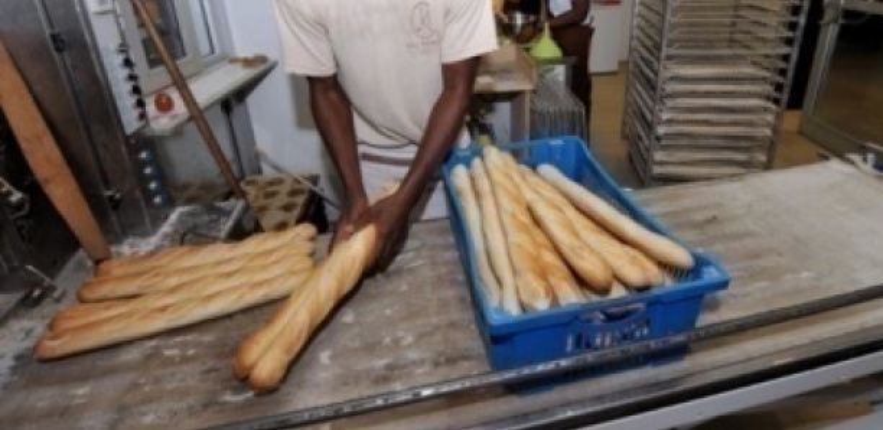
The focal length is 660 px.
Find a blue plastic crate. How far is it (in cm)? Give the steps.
Location: (579, 316)
Opposite edges: (446, 192), (686, 331)
Apparent span = √((686 - 446)² + (331 - 192)²) = 277 px
Real span ≈ 44.7 cm
Distance = focal length × real span / apparent span = 660 × 44.7 / 277 = 106.5 cm
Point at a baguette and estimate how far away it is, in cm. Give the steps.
Location: (163, 319)
Opposite edges: (33, 354), (308, 276)
Apparent span = √((308 - 33)² + (354 - 276)²) = 286 px
Real span ≈ 53.0 cm
Distance = focal length × real span / apparent span = 660 × 53.0 / 286 = 122.3 cm
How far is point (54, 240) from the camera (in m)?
1.580
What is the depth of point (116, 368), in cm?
118.7
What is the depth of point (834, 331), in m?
1.175
